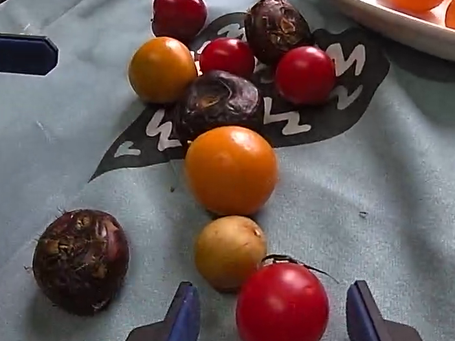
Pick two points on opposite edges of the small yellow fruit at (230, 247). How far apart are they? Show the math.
True size ≈ 2.6 cm
Opposite edges: (204, 277), (254, 221)
Apparent size = √((254 - 204)² + (277 - 221)²) = 75 px
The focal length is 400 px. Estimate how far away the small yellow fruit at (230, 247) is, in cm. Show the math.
Depth = focal length · true size / apparent size = 400 · 2.6 / 75 = 13.9 cm
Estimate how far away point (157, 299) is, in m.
0.142
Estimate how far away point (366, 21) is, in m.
0.208
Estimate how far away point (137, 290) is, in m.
0.145
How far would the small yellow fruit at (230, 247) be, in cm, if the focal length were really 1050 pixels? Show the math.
Depth = focal length · true size / apparent size = 1050 · 2.6 / 75 = 36.4 cm
